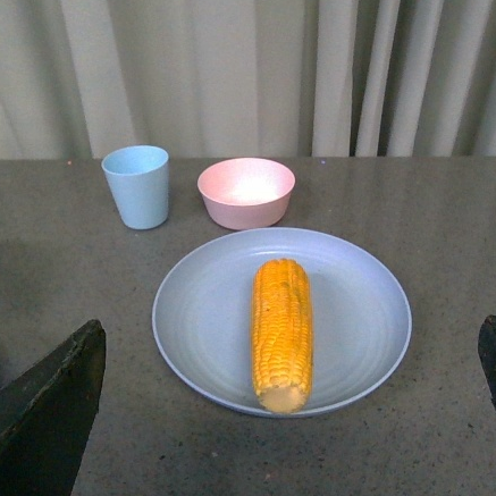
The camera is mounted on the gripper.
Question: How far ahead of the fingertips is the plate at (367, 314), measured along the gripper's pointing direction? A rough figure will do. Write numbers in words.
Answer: Twenty-four centimetres

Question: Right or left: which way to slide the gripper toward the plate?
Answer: Right

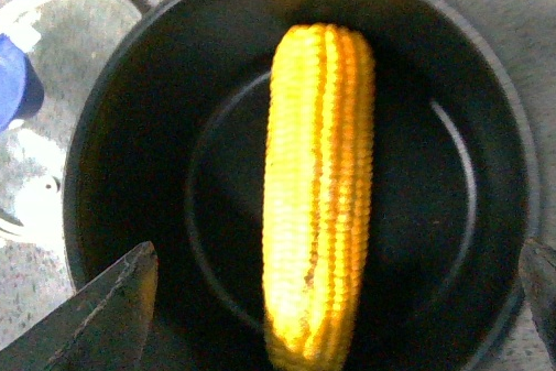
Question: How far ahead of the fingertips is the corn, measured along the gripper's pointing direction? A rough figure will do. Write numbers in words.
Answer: Seven centimetres

